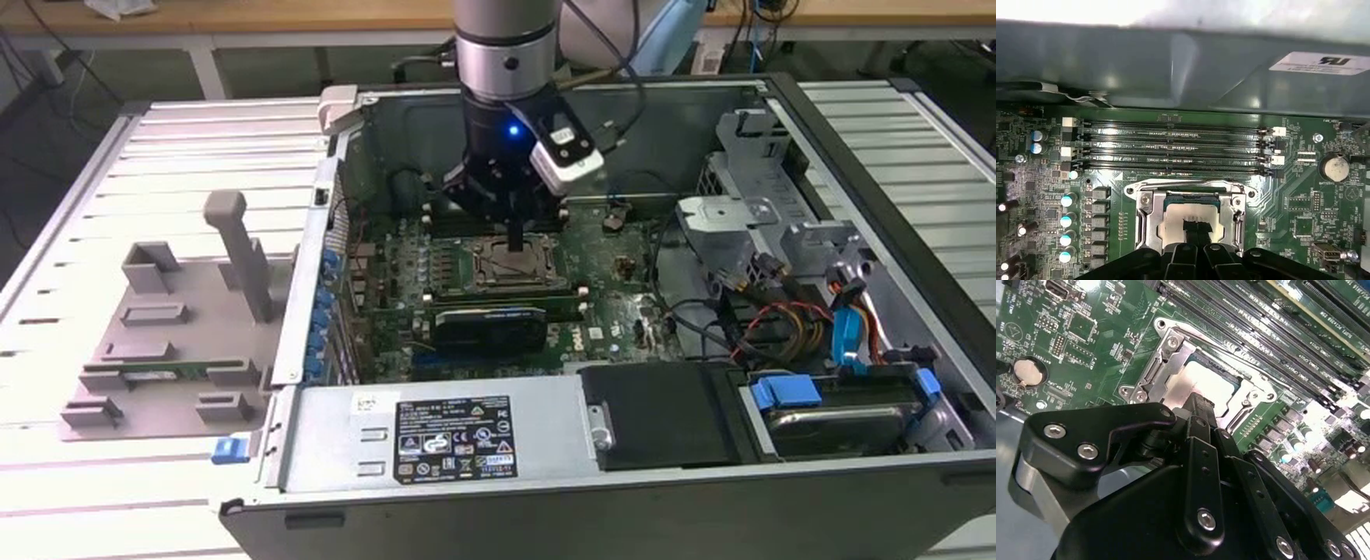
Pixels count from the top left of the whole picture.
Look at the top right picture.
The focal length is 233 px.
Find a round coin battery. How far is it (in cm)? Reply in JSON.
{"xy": [1335, 168], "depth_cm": 18.2}
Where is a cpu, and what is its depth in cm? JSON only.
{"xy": [1176, 220], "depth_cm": 17.4}
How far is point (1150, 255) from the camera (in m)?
0.10
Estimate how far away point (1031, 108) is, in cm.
16.9
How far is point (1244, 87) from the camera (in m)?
0.11
